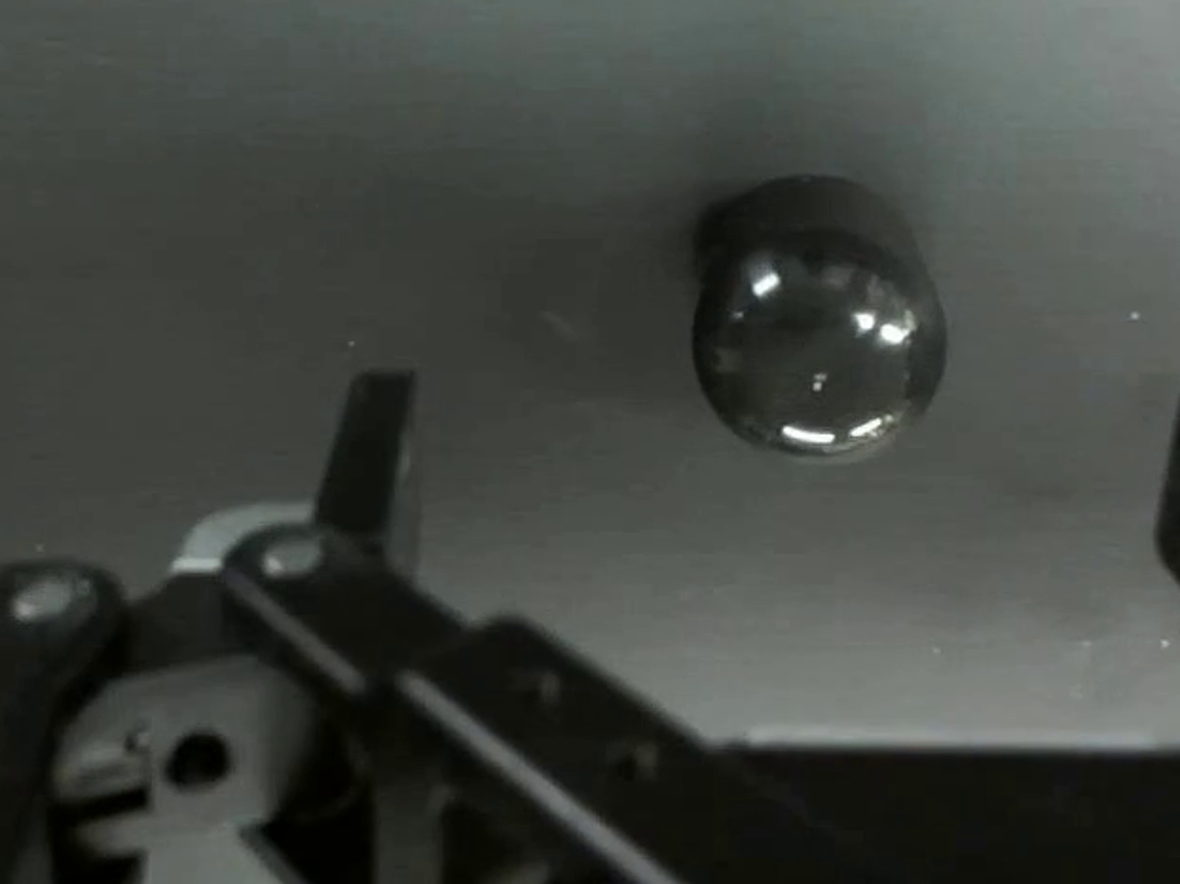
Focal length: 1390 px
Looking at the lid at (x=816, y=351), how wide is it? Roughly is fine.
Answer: 5 centimetres.
